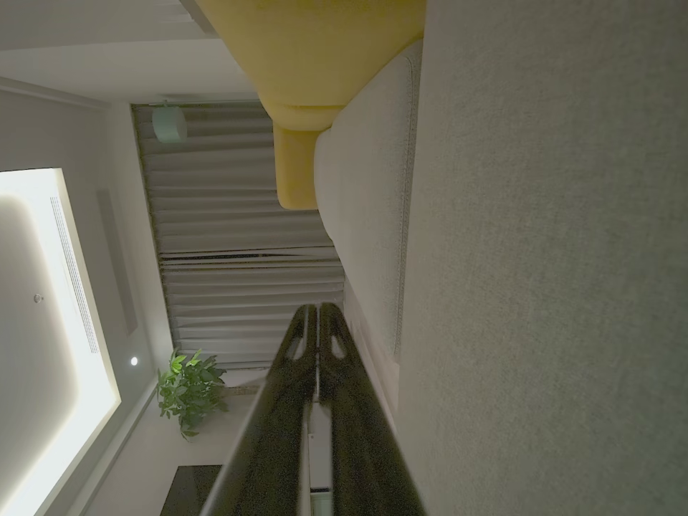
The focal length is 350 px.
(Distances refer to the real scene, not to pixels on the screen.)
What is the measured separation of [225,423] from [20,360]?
1.767 m

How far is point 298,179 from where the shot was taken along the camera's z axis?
9.045ft

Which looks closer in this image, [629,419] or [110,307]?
[629,419]

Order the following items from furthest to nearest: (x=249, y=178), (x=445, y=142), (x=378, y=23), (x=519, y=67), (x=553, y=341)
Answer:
1. (x=249, y=178)
2. (x=378, y=23)
3. (x=445, y=142)
4. (x=519, y=67)
5. (x=553, y=341)

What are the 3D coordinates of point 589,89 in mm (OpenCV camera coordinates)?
(98, -68, 153)

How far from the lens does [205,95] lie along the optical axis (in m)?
2.963

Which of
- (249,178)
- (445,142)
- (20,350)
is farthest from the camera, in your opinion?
(249,178)

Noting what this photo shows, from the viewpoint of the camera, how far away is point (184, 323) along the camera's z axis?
12.735 ft

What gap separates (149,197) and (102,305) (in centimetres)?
116.7

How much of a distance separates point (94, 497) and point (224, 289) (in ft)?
7.078

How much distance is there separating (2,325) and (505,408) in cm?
307.9

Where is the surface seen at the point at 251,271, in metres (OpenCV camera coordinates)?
(-1.008, 0.145, 3.797)

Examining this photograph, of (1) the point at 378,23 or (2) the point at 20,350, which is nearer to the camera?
(1) the point at 378,23

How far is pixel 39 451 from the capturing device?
2.289 m

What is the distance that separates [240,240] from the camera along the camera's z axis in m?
3.699

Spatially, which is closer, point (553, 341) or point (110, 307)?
point (553, 341)

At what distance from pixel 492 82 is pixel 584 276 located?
133mm

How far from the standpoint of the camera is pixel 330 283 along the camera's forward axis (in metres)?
3.926

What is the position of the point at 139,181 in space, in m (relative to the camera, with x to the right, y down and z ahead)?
(-2.003, -0.751, 3.360)

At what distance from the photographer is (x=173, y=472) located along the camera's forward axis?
8.763ft

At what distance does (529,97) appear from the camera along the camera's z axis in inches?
7.46

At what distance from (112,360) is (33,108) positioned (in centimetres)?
219.6

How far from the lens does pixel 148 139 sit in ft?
10.991
